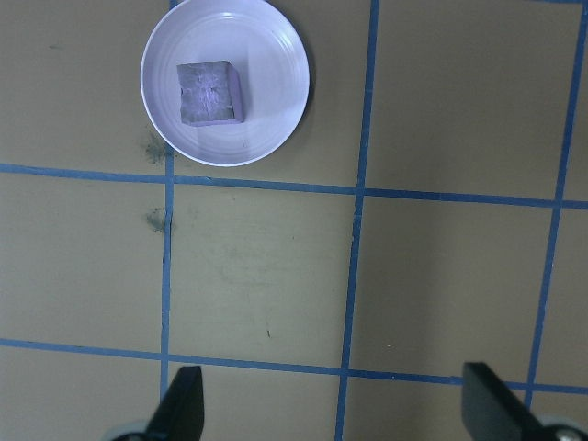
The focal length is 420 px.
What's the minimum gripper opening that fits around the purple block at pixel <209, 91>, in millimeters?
69
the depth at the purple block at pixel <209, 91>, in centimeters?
46.3
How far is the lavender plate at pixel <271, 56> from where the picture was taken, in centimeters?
51.0
